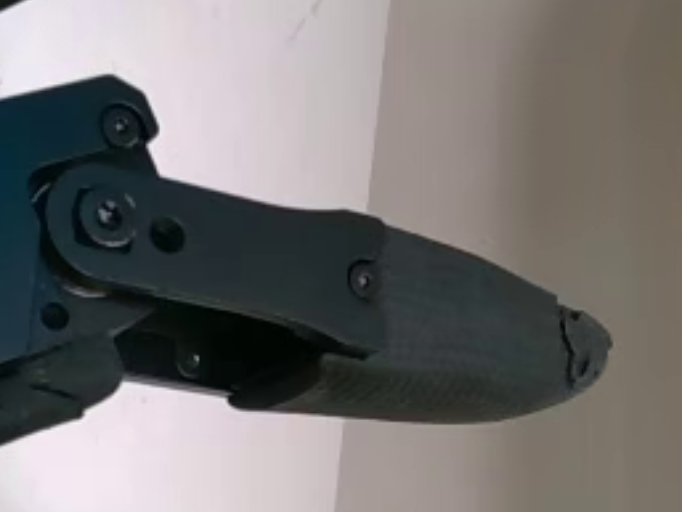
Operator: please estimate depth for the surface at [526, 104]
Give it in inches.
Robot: 37.3 in.
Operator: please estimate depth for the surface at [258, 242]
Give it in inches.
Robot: 3.8 in.
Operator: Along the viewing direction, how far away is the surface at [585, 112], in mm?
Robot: 933 mm.
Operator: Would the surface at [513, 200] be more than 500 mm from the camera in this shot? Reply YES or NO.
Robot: YES.
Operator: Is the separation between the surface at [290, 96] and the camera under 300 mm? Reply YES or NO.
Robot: NO.
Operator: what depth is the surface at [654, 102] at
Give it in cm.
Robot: 91.9 cm.
